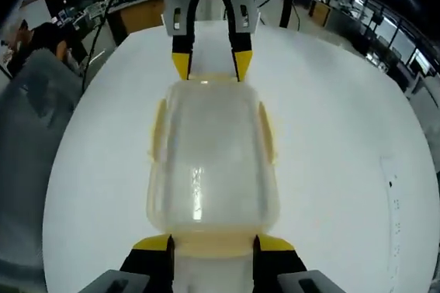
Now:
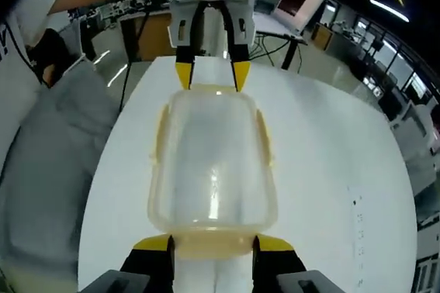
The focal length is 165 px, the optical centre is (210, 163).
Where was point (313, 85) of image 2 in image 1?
[318, 45]
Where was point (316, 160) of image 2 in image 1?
[339, 128]
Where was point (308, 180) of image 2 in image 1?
[332, 157]
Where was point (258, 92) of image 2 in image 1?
hidden
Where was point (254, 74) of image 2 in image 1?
hidden
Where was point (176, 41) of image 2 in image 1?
moved
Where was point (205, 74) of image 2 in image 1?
hidden
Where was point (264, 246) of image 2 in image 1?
on the gripper
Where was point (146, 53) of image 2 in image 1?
hidden
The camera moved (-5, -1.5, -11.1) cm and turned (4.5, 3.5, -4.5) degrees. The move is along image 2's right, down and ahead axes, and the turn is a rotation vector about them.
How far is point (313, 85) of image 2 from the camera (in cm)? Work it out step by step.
In image 1: (318, 45)
Lens distortion: too large to triangulate
Depth by eye ≈ 47.8 cm
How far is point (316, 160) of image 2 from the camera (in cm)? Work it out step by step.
In image 1: (339, 128)
Lens distortion: too large to triangulate
Depth by eye ≈ 32.3 cm
